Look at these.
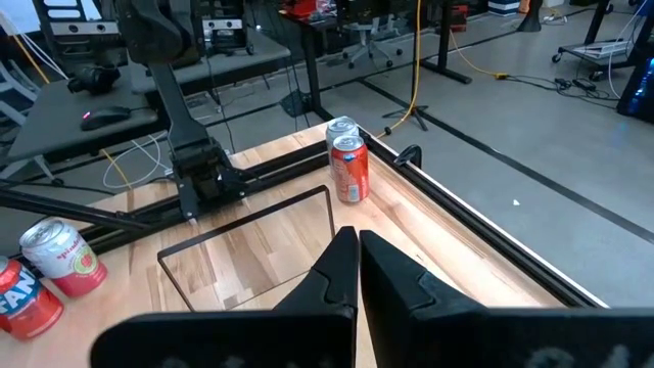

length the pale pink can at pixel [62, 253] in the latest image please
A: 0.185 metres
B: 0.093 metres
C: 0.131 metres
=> C
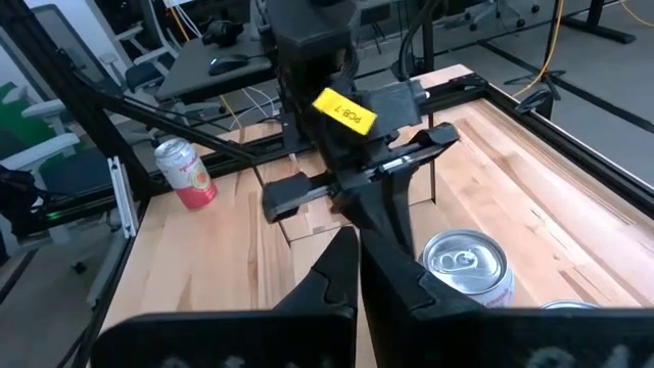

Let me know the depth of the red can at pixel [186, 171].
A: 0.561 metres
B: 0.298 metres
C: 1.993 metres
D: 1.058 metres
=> A
